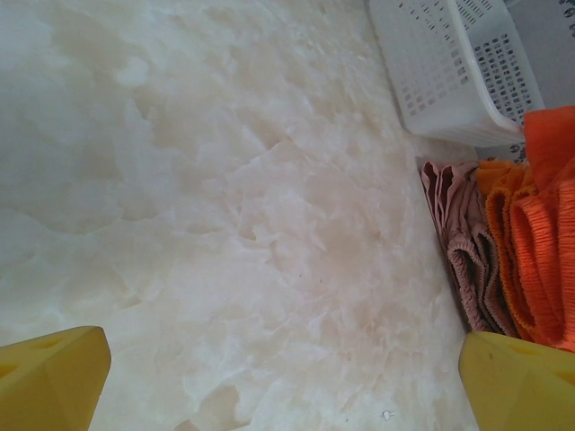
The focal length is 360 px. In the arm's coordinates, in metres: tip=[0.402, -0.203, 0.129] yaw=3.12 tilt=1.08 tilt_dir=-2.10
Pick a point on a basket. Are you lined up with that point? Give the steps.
Basket: at (450, 62)
Where the gripper would land if it went straight down: (129, 358)
Error right in the picture ≈ 0.242 m
Error up in the picture ≈ 0.292 m
Picture right, in the arm's axes = (cos(yaw), sin(yaw)) = (cos(3.12), sin(3.12)) = (-1.000, 0.022)
Picture up, in the arm's axes = (-sin(yaw), cos(yaw)) = (-0.022, -1.000)
Move = error right * picture right + error up * picture up = 0.242 * (-1.000, 0.022) + 0.292 * (-0.022, -1.000) = (-0.248, -0.287) m
Goal = tip + move = (0.402, -0.203) + (-0.248, -0.287) = (0.154, -0.490) m
Length of the move = sqrt((-0.248)^2 + (-0.287)^2) = 0.379 m
Lined up (within 0.02 m)? 0.379 >= 0.02, so no
